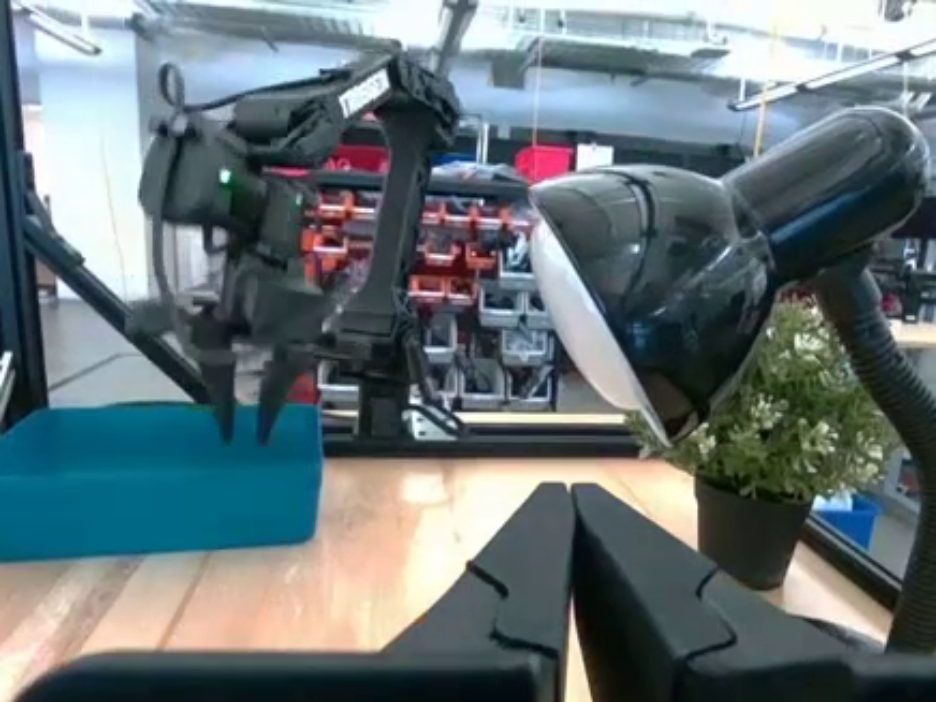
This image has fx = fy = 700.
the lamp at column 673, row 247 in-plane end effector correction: Right by 0.06 m, up by 0.01 m
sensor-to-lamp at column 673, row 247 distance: 0.27 m
